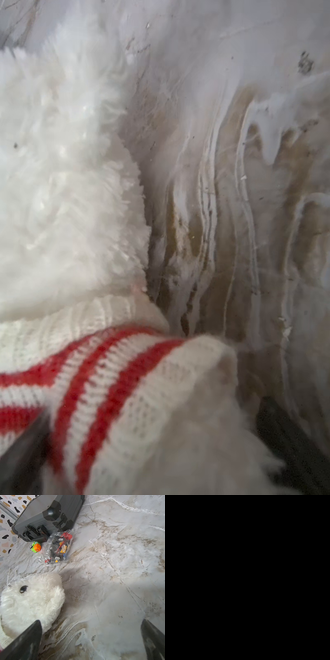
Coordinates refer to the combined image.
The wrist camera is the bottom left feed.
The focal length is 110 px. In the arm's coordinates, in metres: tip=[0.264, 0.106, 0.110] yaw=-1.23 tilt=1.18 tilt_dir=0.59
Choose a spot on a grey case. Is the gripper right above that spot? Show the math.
Grey case: at (49, 509)
Where the gripper would land: (122, 635)
Gap right in the image ~ -0.142 m
Gap up in the image ~ 0.317 m
Image right, in the arm's axes = (cos(yaw), sin(yaw)) = (cos(-1.23), sin(-1.23)) = (0.334, -0.942)
Image up, in the arm's axes = (-sin(yaw), cos(yaw)) = (0.942, 0.334)
Move = gap right * image right + gap up * image up = -0.142 * (0.334, -0.942) + 0.317 * (0.942, 0.334) = (0.251, 0.240) m
Goal = tip + move = (0.264, 0.106) + (0.251, 0.240) = (0.515, 0.346) m
Length of the move = sqrt(0.251**2 + 0.240**2) = 0.347 m
Lined up (within 0.02 m)? 0.347 >= 0.02, so no
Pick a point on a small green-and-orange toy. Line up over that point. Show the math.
Small green-and-orange toy: at (36, 546)
Where the gripper would land: (122, 635)
Gap right in the image ~ -0.300 m
Gap up in the image ~ 0.308 m
Image right, in the arm's axes = (cos(yaw), sin(yaw)) = (cos(-1.23), sin(-1.23)) = (0.334, -0.942)
Image up, in the arm's axes = (-sin(yaw), cos(yaw)) = (0.942, 0.334)
Move = gap right * image right + gap up * image up = -0.300 * (0.334, -0.942) + 0.308 * (0.942, 0.334) = (0.190, 0.385) m
Goal = tip + move = (0.264, 0.106) + (0.190, 0.385) = (0.454, 0.491) m
Length of the move = sqrt(0.190**2 + 0.385**2) = 0.429 m
Lined up before moving (within 0.02 m)? 0.429 >= 0.02, so no
